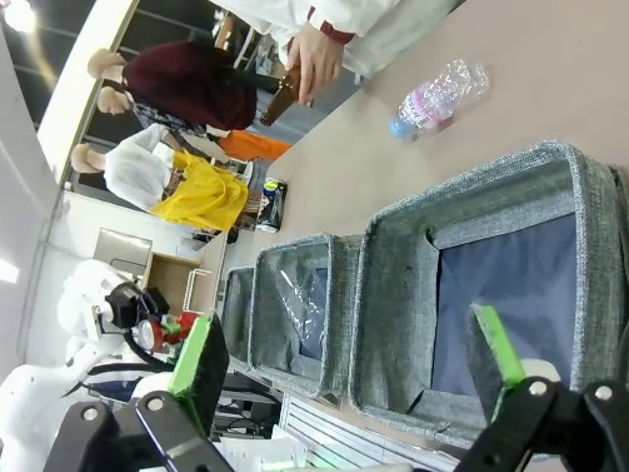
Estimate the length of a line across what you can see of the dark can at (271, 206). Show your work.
Physical size ~ 12.7 cm
Endpoints: (267, 229), (276, 180)
Size in the image = sqrt((276 - 267)**2 + (229 - 180)**2) = 50 px
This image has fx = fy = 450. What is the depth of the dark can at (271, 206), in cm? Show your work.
Depth = focal length * physical size / size in the image = 450 * 12.7 / 50 = 114.3 cm
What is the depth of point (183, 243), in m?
5.869
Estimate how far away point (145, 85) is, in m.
2.168
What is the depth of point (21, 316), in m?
4.342
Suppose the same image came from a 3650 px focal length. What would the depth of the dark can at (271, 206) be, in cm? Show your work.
Depth = focal length * physical size / size in the image = 3650 * 12.7 / 50 = 927.1 cm
